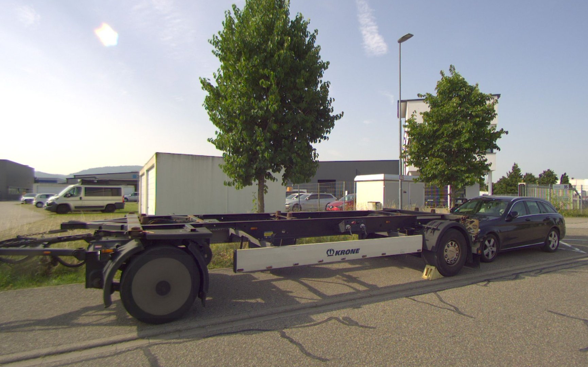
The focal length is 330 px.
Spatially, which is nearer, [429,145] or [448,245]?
[448,245]

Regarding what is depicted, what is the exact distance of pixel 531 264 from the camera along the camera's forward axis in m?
7.13

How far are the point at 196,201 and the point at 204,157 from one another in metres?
1.93

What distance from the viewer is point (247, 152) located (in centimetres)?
771

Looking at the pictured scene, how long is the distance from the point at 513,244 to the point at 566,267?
1287mm

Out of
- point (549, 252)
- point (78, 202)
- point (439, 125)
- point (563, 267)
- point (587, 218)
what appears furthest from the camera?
point (78, 202)

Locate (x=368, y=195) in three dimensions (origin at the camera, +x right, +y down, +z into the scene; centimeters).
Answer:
(383, 57, 1702)

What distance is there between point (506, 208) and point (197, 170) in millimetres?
11707

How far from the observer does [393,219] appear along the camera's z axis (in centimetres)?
630

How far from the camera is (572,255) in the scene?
26.7 feet

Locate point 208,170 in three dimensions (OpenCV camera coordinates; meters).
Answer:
(-3.78, -0.53, 15.06)

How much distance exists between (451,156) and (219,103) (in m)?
7.97

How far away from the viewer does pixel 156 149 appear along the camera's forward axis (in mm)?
14072

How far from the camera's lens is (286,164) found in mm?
8258

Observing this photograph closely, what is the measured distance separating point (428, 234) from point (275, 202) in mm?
10790

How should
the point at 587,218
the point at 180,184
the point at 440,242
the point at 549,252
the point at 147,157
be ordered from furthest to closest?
the point at 587,218 → the point at 147,157 → the point at 180,184 → the point at 549,252 → the point at 440,242

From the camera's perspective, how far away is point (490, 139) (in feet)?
35.4

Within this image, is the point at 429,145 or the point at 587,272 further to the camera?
the point at 429,145

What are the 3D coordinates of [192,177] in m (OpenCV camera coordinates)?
(-4.39, -0.27, 14.73)

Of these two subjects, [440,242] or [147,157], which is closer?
[440,242]

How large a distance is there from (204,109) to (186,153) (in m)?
6.59

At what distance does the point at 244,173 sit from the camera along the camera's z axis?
315 inches

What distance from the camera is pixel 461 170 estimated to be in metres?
10.7
